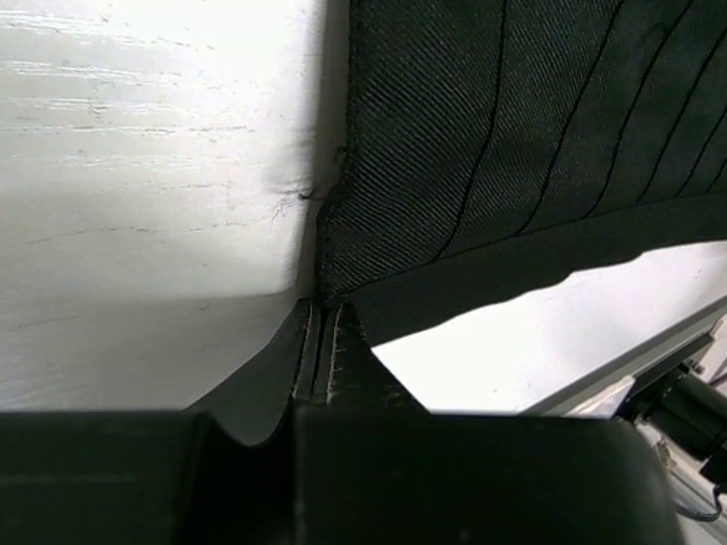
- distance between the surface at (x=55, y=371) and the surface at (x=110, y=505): 4 inches
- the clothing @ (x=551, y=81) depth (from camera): 7 inches
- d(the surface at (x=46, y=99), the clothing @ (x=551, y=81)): 5 inches
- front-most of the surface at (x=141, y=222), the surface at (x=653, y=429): The surface at (x=141, y=222)
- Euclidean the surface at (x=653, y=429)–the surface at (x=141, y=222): 22 inches
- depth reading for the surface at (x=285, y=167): 5 inches
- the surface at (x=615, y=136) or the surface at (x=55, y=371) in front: The surface at (x=55, y=371)
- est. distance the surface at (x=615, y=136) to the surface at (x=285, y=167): 5 inches
